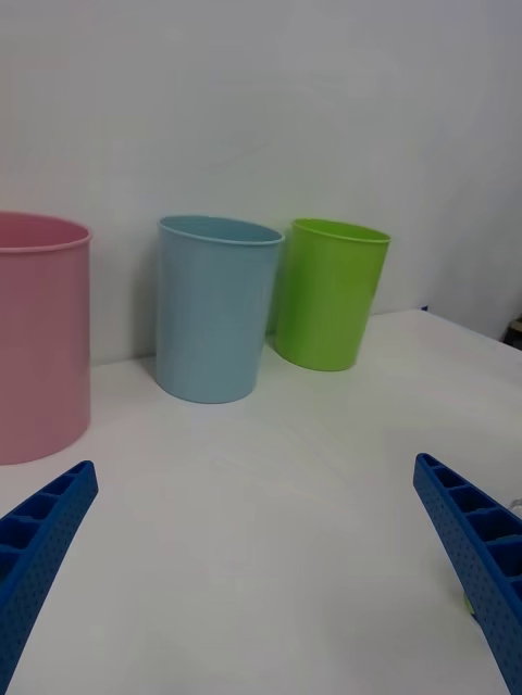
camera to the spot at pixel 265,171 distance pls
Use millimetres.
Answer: 631 mm or so.
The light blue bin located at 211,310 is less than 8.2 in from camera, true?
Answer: No.
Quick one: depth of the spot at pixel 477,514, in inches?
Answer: It's 4.6 in away.
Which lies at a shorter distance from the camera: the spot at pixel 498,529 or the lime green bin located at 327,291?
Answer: It's the spot at pixel 498,529.
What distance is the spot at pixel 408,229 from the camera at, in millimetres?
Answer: The depth is 889 mm.
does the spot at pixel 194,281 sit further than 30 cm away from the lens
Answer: Yes.
